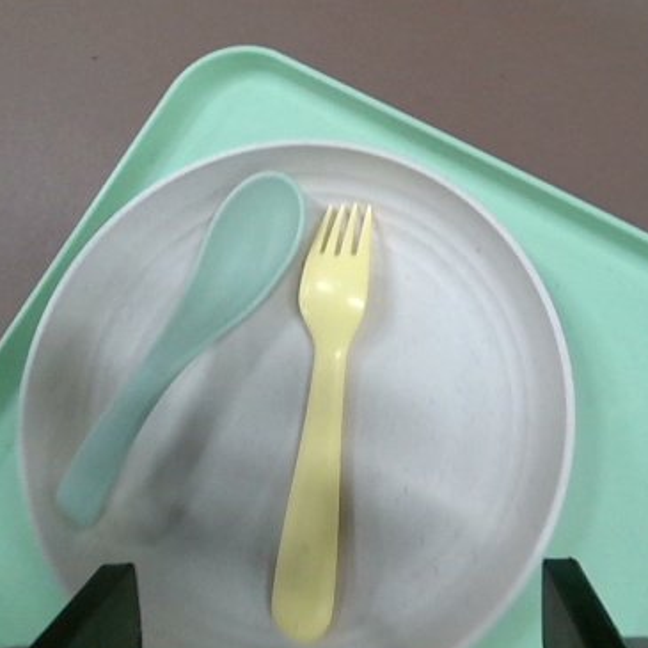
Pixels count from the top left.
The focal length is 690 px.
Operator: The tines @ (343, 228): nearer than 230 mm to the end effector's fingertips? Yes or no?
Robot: Yes.
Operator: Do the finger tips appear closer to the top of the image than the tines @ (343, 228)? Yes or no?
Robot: No.
